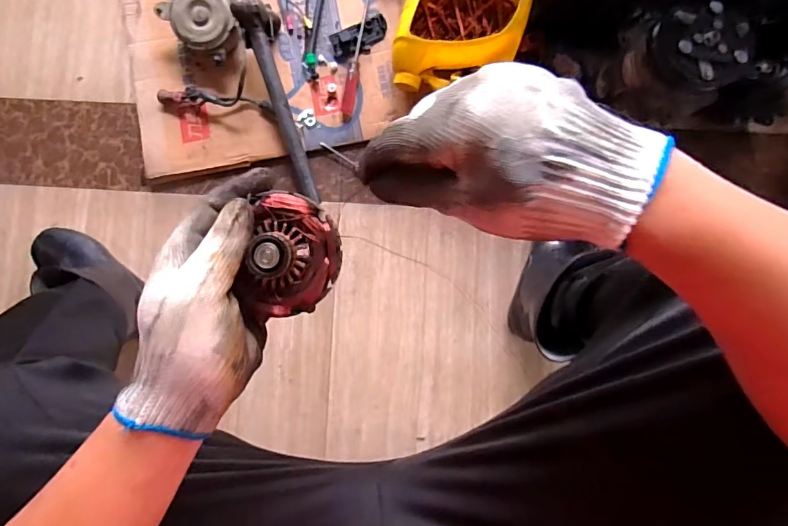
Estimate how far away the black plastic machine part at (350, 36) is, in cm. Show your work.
Edges: (332, 51), (387, 25)
True size ≈ 10.0 cm
Apparent size = sqrt((387 - 332)^2 + (51 - 25)^2) = 61 px
Focal length ≈ 470 px
Depth = focal length * true size / apparent size = 470 * 10.0 / 61 = 77.0 cm
